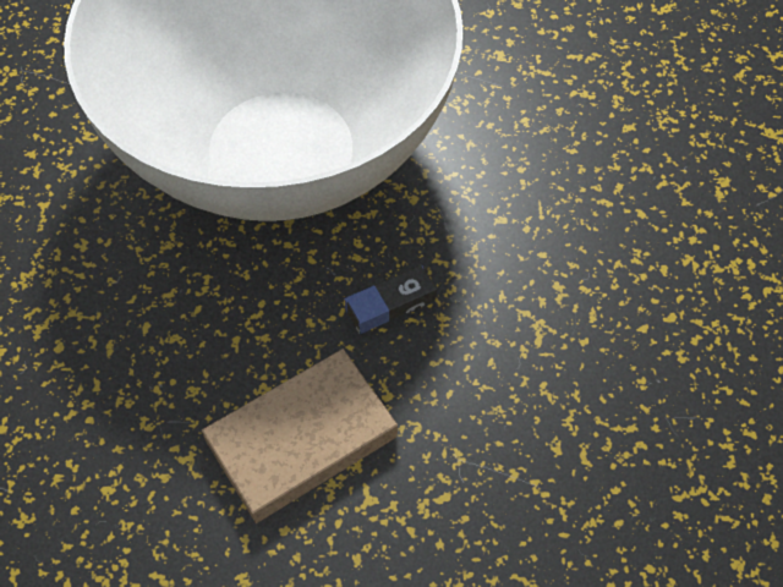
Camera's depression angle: 60°
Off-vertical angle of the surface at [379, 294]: 90°
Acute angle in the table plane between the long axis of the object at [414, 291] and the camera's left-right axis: 27°
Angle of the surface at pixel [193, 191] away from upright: 10°
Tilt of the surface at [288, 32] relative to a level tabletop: 50°
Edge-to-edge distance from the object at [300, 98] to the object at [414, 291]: 51 mm
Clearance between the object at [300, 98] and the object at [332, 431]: 77 mm
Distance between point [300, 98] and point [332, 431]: 245 mm
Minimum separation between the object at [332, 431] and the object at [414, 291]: 20 mm
